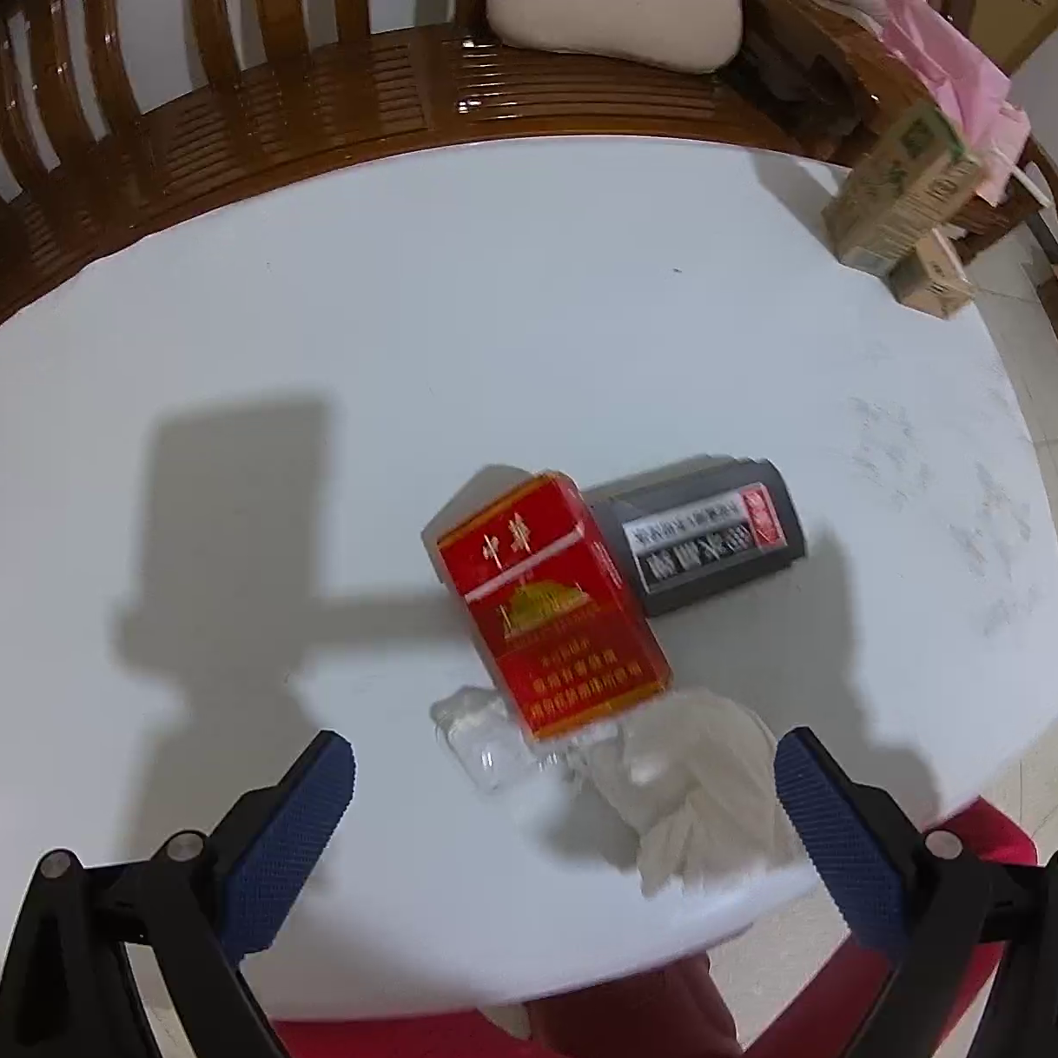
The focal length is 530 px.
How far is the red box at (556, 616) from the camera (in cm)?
18.9
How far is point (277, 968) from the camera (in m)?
0.18
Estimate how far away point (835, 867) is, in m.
0.08
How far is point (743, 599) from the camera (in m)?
0.23
